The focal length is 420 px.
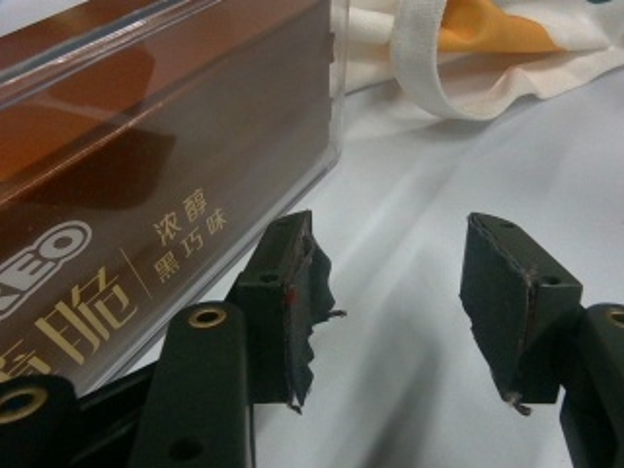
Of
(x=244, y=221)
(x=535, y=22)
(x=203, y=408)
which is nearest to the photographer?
(x=203, y=408)

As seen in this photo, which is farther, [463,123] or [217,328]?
[463,123]

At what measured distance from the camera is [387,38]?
167 mm

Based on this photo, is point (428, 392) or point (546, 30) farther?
point (546, 30)

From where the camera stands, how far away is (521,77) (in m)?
0.177

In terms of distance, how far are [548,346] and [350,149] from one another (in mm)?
118

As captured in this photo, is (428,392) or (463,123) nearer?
(428,392)

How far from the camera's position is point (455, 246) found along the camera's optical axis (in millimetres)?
140

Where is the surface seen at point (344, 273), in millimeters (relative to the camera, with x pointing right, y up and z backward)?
(10, -13, -135)

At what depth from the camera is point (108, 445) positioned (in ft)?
0.197

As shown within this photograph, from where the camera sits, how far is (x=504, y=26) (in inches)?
6.55

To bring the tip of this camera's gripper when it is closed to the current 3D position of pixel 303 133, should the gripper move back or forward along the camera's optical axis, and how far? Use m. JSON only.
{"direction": "forward", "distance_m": 0.024}

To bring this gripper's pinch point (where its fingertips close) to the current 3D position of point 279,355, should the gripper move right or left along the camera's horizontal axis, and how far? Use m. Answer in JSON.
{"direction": "left", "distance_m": 0.026}

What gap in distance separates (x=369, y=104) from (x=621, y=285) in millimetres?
121

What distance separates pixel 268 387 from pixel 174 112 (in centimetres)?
5.9

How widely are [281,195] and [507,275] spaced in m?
0.086

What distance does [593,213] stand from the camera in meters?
0.149

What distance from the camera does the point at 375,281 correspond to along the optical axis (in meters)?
0.133

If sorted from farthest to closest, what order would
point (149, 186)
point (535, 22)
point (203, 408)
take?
point (535, 22)
point (149, 186)
point (203, 408)

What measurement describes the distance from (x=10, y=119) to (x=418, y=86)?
0.115 meters

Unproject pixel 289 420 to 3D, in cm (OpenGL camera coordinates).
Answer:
(-0.6, -4.7, -10.8)

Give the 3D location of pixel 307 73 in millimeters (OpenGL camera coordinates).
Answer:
(-1, 47, -125)

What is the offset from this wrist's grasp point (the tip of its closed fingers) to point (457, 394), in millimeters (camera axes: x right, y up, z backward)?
(19, -36, 2)

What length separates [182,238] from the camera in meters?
0.110

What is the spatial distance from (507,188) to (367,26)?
0.084 metres

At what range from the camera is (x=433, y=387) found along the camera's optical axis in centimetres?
11.2

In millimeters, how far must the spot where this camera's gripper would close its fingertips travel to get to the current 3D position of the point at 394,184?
54
